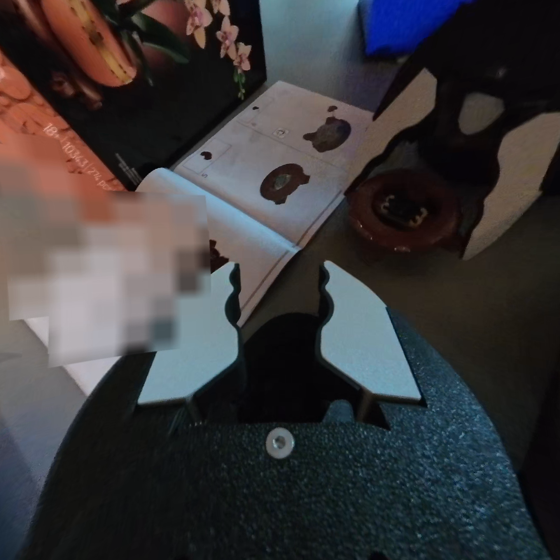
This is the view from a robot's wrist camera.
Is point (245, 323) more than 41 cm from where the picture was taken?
No.
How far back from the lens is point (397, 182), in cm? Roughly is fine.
Roughly 19 cm.
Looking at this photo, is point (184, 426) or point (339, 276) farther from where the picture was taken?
Point (339, 276).
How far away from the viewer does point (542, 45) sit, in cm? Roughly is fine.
Roughly 13 cm.
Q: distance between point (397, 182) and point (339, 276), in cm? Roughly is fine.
Roughly 13 cm.
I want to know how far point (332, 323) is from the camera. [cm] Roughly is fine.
Roughly 9 cm.
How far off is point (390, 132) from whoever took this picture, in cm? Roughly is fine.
Roughly 17 cm.
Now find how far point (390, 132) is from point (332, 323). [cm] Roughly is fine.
Roughly 17 cm.
